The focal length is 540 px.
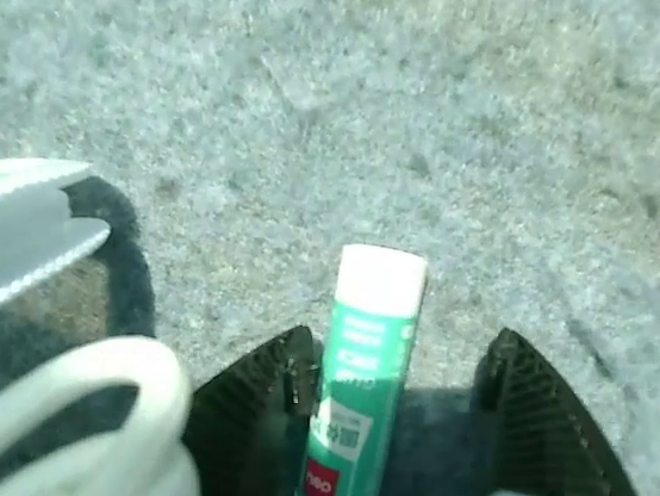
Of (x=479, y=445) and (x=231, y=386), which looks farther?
(x=479, y=445)

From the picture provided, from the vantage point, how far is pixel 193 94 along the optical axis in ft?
0.448

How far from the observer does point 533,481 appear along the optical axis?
8.2 centimetres

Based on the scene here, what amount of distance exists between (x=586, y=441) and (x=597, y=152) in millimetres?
69

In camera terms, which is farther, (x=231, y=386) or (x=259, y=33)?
(x=259, y=33)

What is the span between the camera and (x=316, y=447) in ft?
0.404

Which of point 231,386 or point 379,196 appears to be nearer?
point 231,386

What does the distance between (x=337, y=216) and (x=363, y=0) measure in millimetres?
53

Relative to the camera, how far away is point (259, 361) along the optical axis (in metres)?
0.110

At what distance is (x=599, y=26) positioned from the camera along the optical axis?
12.4 centimetres

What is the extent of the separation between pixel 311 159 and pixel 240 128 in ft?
0.065

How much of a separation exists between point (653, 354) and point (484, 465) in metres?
0.049

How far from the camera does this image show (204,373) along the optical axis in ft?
0.460

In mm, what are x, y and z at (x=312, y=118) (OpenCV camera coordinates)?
(-4, -32, 133)

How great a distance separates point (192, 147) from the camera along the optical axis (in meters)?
0.138

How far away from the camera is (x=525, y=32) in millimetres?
126

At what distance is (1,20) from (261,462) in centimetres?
13.0

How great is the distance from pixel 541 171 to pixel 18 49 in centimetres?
13.6

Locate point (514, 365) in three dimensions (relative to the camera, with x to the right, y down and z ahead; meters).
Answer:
(0.038, 0.024, 0.109)

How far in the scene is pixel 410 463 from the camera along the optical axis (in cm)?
13.6

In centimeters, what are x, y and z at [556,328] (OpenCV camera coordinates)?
(5.5, 2.0, 12.9)
